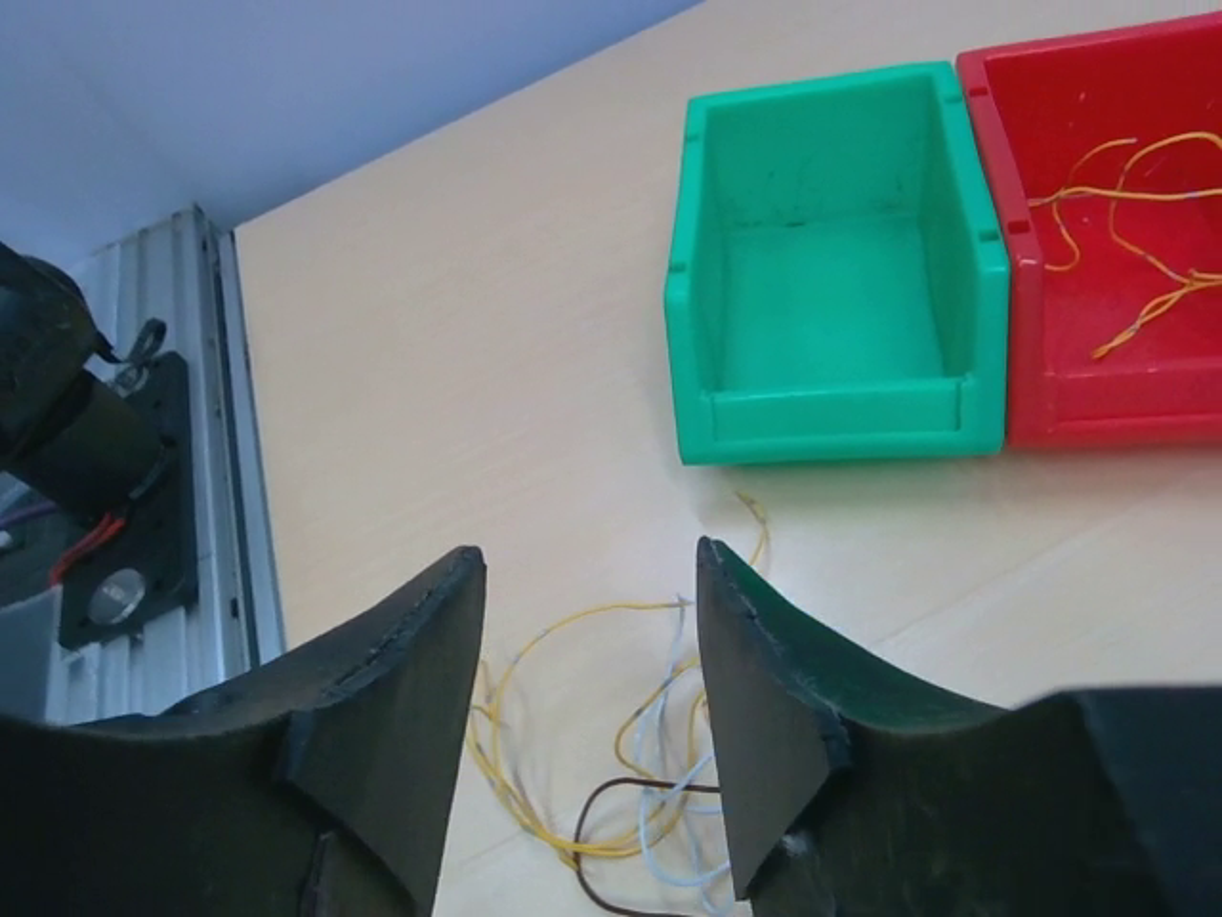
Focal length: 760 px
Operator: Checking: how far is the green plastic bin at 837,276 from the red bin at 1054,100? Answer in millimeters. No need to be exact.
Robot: 116 mm
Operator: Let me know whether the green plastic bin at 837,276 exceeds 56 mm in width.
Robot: Yes
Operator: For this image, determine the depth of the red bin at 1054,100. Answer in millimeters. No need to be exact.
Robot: 329 mm
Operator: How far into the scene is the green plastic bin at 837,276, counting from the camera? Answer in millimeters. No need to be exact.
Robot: 375 mm
